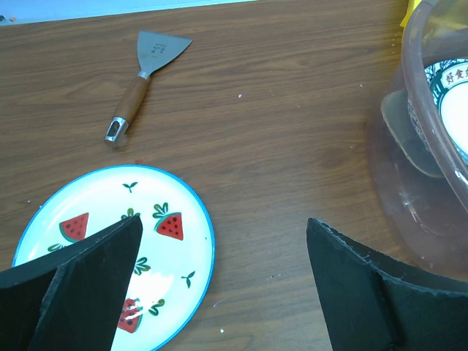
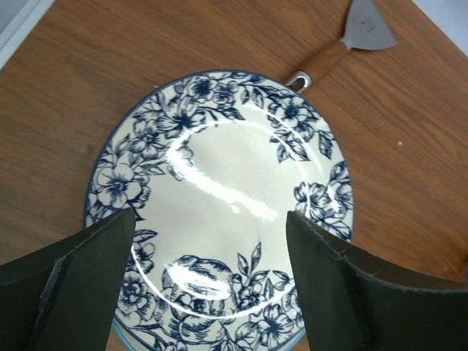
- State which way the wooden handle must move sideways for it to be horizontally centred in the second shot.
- Left.
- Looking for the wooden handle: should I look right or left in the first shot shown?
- Left.
